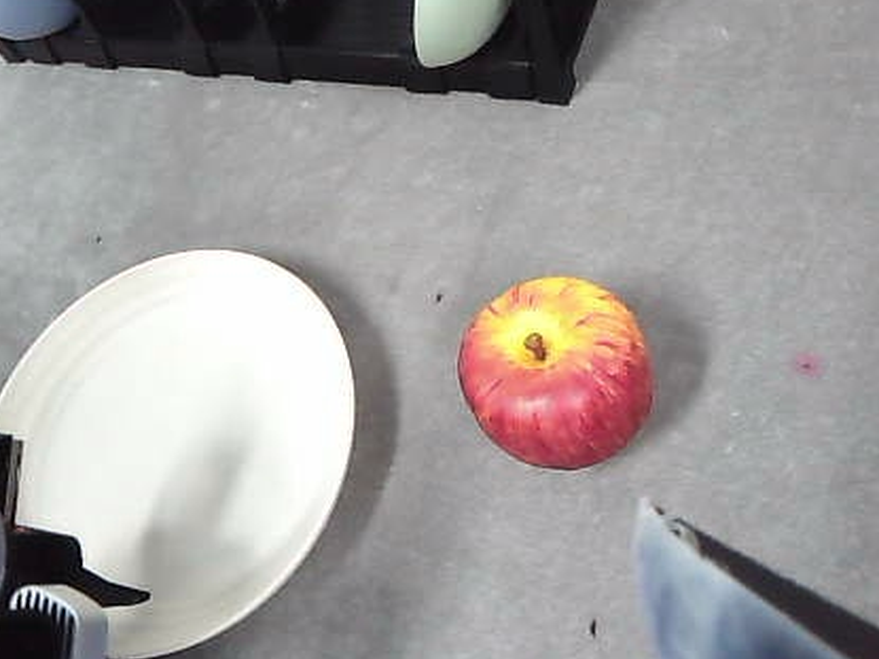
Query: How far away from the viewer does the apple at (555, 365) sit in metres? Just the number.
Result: 0.349
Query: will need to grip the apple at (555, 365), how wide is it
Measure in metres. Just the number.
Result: 0.068
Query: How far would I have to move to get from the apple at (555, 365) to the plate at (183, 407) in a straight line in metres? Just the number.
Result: 0.206
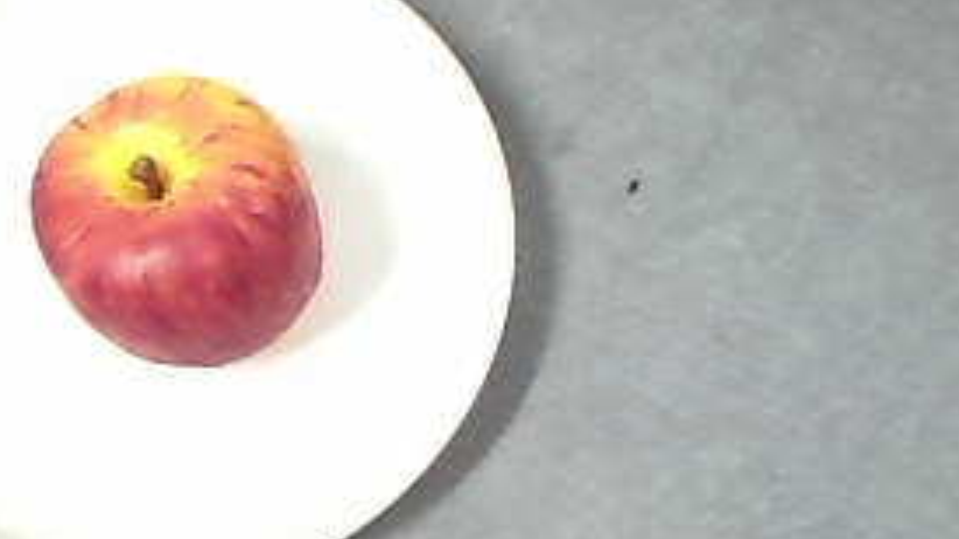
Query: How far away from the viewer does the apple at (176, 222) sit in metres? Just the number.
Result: 0.387
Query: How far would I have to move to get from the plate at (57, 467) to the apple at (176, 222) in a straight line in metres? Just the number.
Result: 0.088
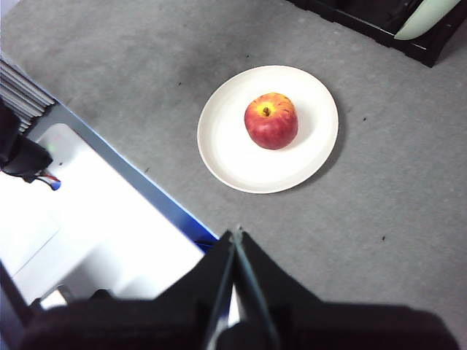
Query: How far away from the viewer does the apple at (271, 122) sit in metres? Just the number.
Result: 0.419
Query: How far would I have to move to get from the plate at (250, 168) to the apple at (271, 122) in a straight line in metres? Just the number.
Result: 0.082
